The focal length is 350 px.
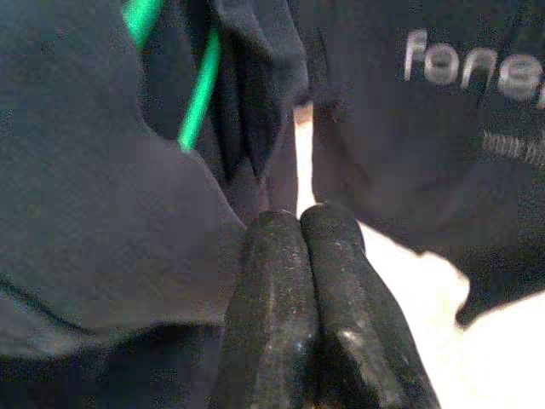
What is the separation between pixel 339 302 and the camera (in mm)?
59

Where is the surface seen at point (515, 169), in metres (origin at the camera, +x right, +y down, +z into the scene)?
(0.239, -0.035, 0.342)

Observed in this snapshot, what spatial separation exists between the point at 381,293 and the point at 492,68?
0.286 m

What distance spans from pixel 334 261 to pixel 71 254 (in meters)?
0.054

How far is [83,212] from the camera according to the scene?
0.235ft

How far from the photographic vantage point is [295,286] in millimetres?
61

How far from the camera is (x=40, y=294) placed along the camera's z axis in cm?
7.3

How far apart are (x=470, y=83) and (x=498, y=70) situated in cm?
2.3

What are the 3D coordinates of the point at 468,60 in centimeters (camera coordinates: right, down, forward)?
(15.4, -11.4, 27.4)

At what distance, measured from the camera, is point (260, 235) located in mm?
74

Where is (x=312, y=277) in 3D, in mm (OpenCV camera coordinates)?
(7, 14, 66)

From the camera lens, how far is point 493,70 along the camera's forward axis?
0.271m

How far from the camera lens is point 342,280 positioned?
0.204 feet

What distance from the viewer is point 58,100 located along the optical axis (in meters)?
0.067

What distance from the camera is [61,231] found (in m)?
0.070

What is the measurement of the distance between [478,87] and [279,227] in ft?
0.956

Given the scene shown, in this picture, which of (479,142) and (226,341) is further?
(479,142)

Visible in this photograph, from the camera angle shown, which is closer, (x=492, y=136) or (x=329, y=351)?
(x=329, y=351)

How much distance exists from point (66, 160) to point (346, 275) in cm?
5.9
